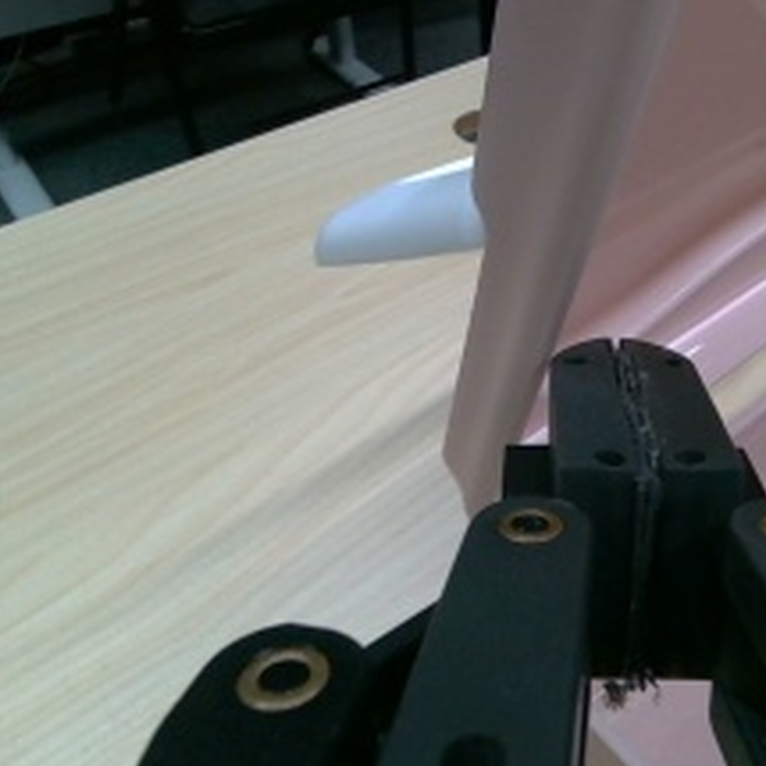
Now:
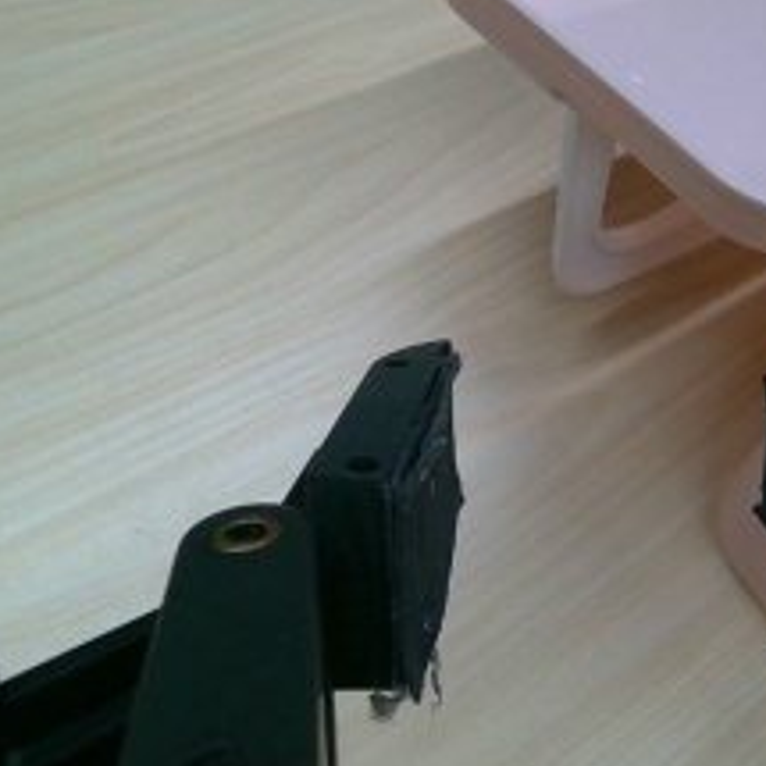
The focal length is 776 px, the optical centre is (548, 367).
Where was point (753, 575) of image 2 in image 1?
out of view
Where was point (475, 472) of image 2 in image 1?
out of view
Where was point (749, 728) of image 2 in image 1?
out of view
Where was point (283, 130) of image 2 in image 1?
[141, 450]
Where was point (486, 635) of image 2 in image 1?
out of view
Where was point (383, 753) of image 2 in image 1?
out of view
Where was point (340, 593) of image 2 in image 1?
on the gripper
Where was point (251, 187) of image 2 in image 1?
[107, 512]
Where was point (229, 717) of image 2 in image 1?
on the gripper
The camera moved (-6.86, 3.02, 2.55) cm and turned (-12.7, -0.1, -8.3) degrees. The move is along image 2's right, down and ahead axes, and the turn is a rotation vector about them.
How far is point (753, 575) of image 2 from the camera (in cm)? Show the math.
In image 1: out of view, so can't triangulate
Depth ≈ 23.0 cm
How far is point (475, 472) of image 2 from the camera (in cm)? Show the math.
In image 1: out of view, so can't triangulate
Depth ≈ 24.6 cm
